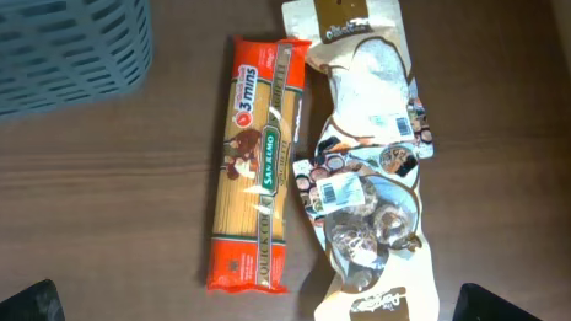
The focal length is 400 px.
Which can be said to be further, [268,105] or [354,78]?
[354,78]

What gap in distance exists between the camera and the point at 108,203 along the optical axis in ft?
1.456

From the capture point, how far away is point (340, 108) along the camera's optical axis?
0.485 metres

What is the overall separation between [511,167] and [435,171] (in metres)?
0.109

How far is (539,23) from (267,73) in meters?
0.423

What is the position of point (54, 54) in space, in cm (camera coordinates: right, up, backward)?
(-17.8, 8.1, -29.3)

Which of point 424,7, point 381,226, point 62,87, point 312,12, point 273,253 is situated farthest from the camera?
point 424,7

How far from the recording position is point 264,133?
453 mm

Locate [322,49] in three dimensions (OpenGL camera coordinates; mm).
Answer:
(45, 138, -499)

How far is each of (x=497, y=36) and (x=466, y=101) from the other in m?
0.116

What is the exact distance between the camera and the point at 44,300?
85 millimetres

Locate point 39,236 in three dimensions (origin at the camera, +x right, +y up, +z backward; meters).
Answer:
(-0.273, -0.085, -0.425)

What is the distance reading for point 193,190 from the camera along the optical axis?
1.521ft

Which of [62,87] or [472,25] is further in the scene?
[472,25]

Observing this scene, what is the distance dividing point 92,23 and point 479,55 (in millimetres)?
506

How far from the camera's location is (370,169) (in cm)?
48.1

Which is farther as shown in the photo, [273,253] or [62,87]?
[273,253]

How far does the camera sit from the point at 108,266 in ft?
1.419

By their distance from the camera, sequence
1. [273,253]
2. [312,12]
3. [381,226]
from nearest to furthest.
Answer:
[273,253], [381,226], [312,12]

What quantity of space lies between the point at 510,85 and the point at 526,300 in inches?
11.16

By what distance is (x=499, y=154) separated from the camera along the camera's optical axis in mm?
546

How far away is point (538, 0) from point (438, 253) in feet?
1.338

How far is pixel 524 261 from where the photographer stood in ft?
1.721
